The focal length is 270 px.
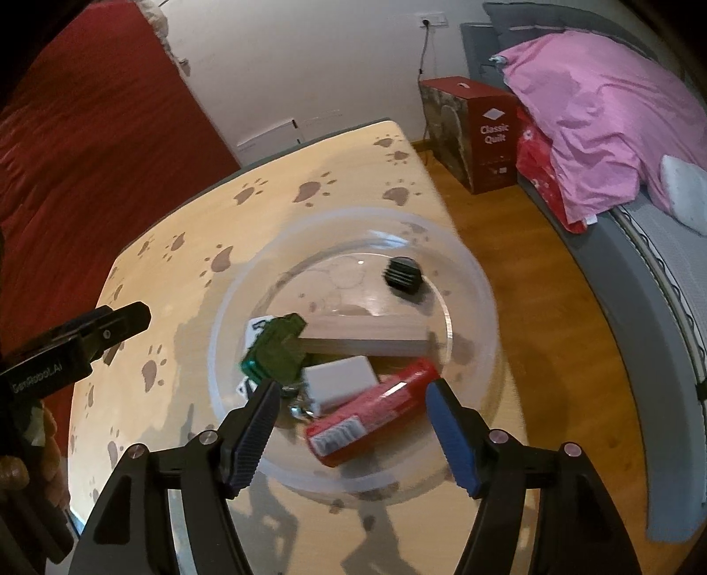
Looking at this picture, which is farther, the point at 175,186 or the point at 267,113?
the point at 267,113

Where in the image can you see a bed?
[654, 248]

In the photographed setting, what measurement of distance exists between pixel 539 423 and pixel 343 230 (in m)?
0.827

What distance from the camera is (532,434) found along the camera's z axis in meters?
0.650

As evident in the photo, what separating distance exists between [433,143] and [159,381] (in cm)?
169.4

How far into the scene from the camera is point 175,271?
353 mm

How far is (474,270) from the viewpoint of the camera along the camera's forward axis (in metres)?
0.175

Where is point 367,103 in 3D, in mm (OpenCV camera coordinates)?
(73, -1209, 1242)

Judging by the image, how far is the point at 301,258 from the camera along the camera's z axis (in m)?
0.273

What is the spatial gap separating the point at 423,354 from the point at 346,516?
126mm

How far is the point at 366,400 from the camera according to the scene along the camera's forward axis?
0.155 metres

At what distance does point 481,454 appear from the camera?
6.8cm

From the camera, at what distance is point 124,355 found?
12.29 inches

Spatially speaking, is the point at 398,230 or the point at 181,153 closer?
the point at 398,230

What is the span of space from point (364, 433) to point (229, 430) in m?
0.089

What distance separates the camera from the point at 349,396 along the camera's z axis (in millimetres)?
165

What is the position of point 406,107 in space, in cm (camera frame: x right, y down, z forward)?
(30.2, -120.6, 126.0)

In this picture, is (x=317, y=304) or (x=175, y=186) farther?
(x=175, y=186)
